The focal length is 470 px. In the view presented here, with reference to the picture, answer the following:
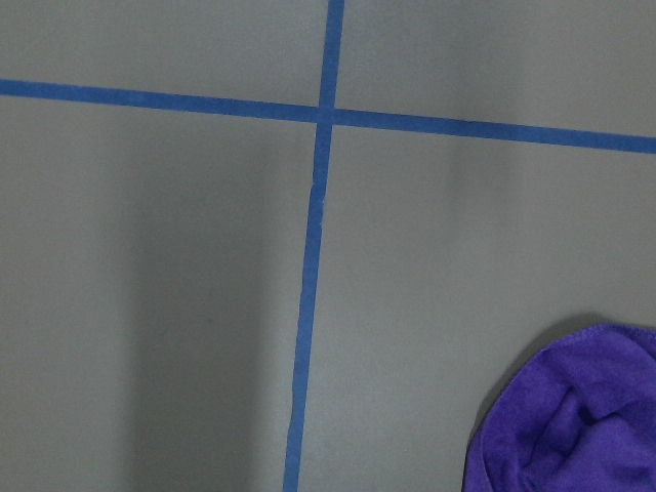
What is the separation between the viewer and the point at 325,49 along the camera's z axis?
298 mm

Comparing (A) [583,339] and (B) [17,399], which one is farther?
(B) [17,399]

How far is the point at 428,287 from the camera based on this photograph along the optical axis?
1.011ft

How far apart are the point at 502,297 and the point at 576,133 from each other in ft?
0.372

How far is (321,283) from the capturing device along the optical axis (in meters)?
0.309

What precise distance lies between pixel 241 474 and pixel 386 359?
0.414 feet

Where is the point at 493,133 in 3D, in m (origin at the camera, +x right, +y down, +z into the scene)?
(0.104, -0.070, 0.299)

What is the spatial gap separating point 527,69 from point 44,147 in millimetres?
312

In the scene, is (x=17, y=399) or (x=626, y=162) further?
(x=17, y=399)

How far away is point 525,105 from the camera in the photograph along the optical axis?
0.976ft

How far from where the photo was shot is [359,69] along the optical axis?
0.298m

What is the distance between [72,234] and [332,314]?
0.586ft

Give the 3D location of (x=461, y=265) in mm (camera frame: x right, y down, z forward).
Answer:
(86, 14, 306)

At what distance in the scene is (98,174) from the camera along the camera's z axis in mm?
307

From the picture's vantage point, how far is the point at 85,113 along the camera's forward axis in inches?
11.99

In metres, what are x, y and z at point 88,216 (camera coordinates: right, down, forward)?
(-0.157, -0.018, 0.310)

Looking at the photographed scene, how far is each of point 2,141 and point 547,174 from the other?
1.155 ft

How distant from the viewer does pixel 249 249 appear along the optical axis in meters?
0.309

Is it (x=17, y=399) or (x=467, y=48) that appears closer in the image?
(x=467, y=48)

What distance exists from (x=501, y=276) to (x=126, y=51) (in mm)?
280

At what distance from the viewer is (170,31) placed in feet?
0.981
